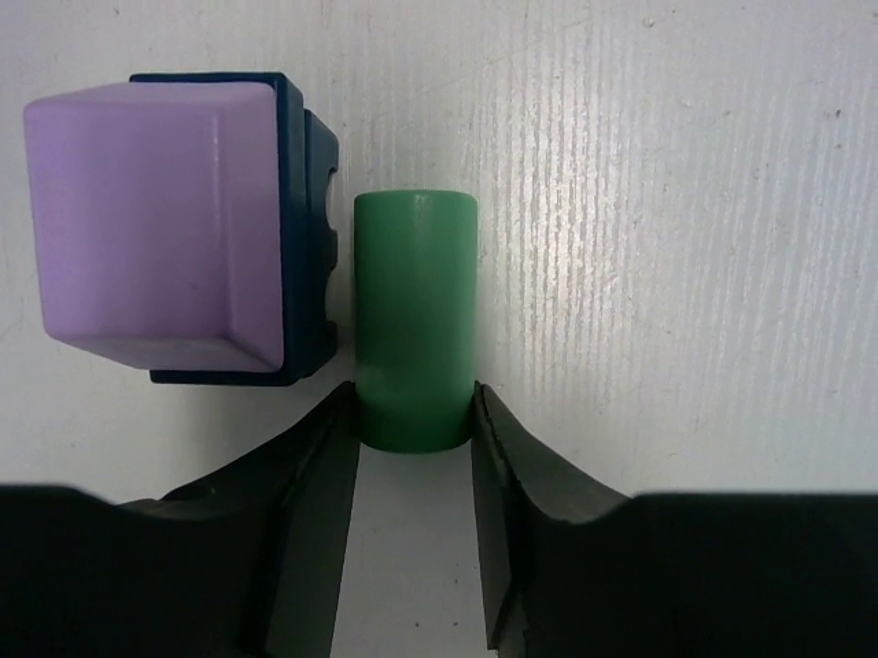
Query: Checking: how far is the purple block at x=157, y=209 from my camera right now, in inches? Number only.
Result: 3.0
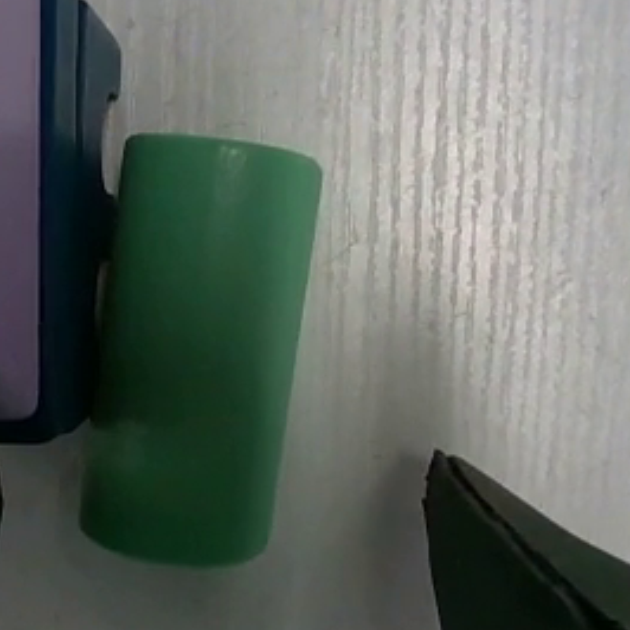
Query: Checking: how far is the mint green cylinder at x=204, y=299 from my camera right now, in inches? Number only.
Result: 5.0
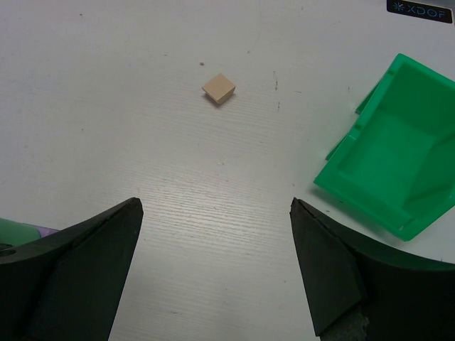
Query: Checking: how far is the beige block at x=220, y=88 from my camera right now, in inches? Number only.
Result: 14.6
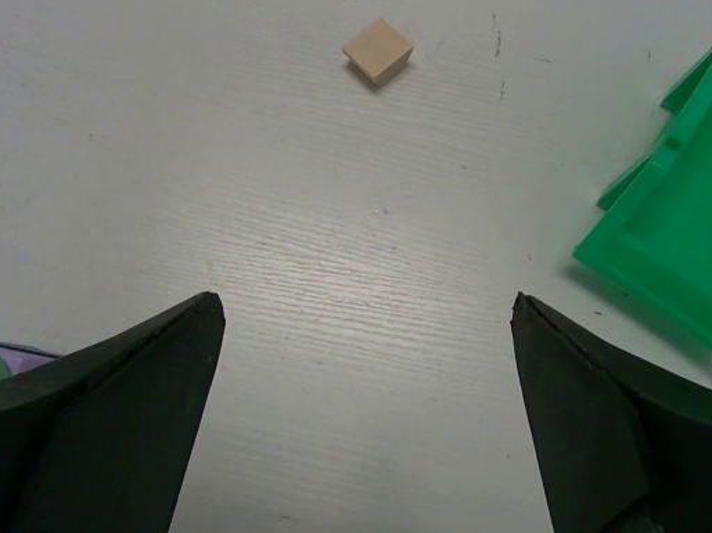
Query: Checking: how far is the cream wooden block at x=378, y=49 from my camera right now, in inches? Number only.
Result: 13.4
